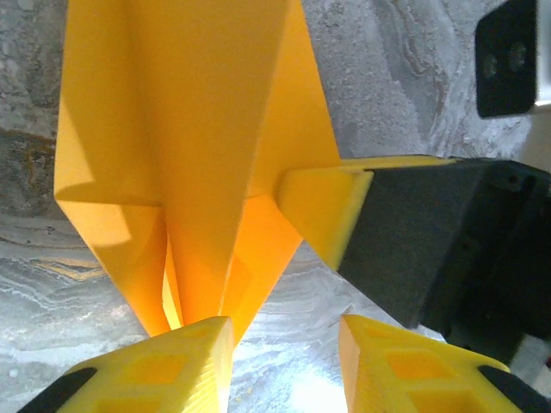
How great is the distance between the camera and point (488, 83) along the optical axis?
139mm

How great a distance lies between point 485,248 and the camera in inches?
4.29

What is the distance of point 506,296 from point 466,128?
0.224m

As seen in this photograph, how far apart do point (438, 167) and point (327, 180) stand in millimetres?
35

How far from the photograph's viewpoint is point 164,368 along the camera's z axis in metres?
0.068

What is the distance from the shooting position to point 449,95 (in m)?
0.254

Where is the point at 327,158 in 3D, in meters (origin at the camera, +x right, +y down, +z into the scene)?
(0.019, -0.019, 0.134)

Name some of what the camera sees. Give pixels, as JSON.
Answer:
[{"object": "plane", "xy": [199, 155]}]

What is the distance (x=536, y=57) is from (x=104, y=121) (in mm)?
143

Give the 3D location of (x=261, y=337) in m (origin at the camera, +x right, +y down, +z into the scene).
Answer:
(-0.010, 0.072, 0.184)

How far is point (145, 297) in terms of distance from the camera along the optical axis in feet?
0.399

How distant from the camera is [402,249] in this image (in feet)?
0.352

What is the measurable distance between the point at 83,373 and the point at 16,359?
74mm

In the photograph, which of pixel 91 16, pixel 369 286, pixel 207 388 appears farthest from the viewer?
pixel 369 286

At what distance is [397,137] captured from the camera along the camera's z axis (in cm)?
22.2

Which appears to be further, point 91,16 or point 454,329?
point 454,329

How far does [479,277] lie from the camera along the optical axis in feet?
0.368

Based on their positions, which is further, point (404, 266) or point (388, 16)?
point (388, 16)
